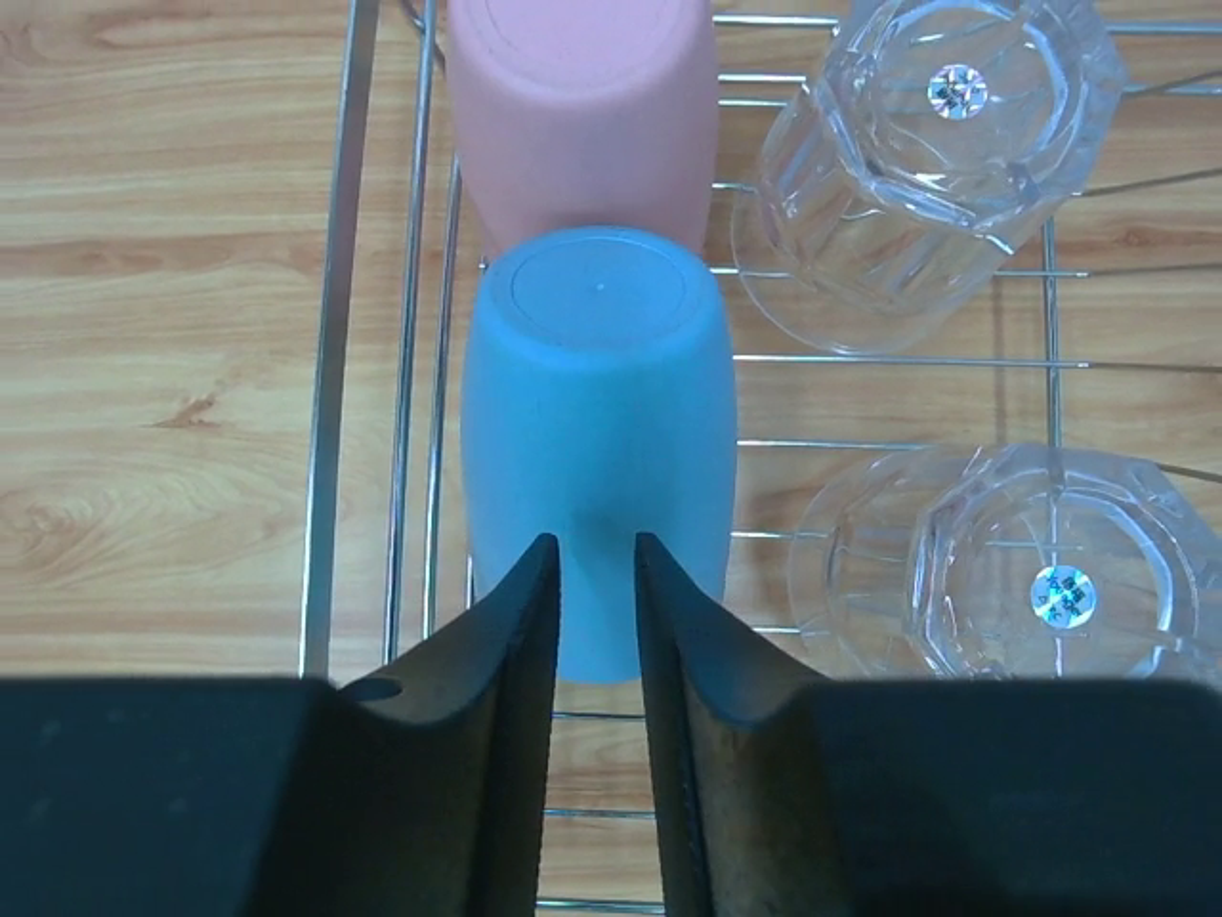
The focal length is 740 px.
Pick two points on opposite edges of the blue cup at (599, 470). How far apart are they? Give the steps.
Real size ≈ 11.3 cm
Opposite edges: (599, 228), (599, 681)
Size in pixels = 681 - 228 = 453 px
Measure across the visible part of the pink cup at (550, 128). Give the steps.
Real size ≈ 5.9 cm
Opposite edges: (455, 128), (716, 128)
Size in pixels = 716 - 455 = 261 px
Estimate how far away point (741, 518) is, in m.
0.27
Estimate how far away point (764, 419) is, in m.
0.27
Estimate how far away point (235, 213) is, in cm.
28.2
